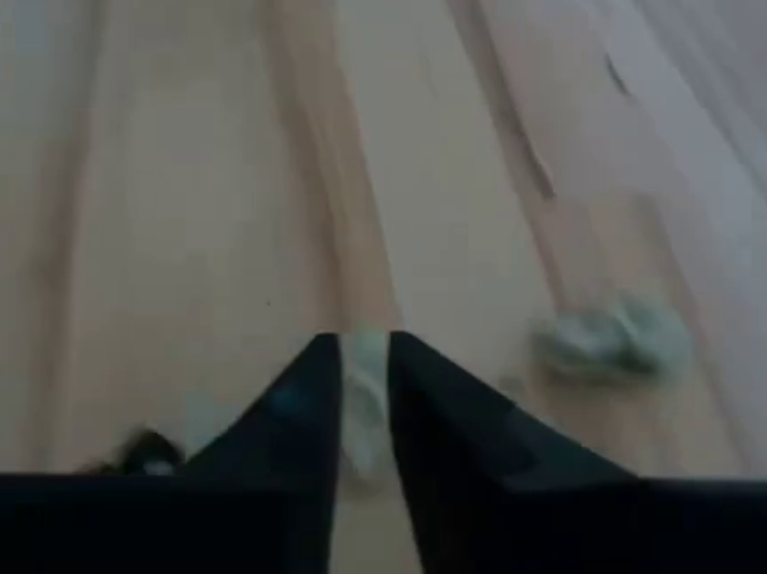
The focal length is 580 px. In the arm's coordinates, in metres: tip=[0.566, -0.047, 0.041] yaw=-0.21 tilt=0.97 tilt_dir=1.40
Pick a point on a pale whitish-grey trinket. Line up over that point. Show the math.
Pale whitish-grey trinket: at (363, 412)
Where the gripper would land: (353, 427)
Gap right in the picture ≈ 0.002 m
Gap up in the picture ≈ 0.004 m
Picture right, in the arm's axes = (cos(yaw), sin(yaw)) = (cos(-0.21), sin(-0.21)) = (0.978, -0.208)
Picture up, in the arm's axes = (-sin(yaw), cos(yaw)) = (0.208, 0.978)
Move = gap right × picture right + gap up × picture up = 0.002 × (0.978, -0.208) + 0.004 × (0.208, 0.978) = (0.003, 0.003) m
New position = tip + move = (0.566, -0.047) + (0.003, 0.003) = (0.569, -0.044) m
Length of the move = √(0.003² + 0.003²) = 0.004 m
Lined up already (within 0.02 m)? 0.004 < 0.02, so yes
